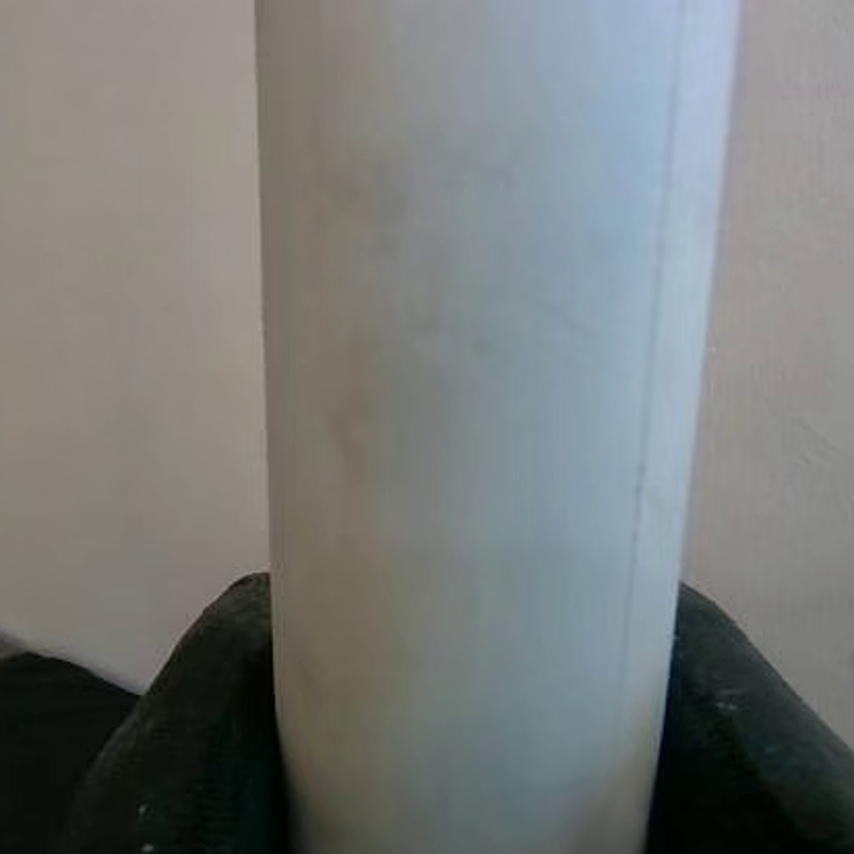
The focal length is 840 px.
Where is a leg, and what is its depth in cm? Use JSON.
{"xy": [472, 414], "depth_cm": 5.6}
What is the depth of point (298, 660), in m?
0.065
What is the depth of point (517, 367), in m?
0.056
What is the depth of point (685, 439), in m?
0.063
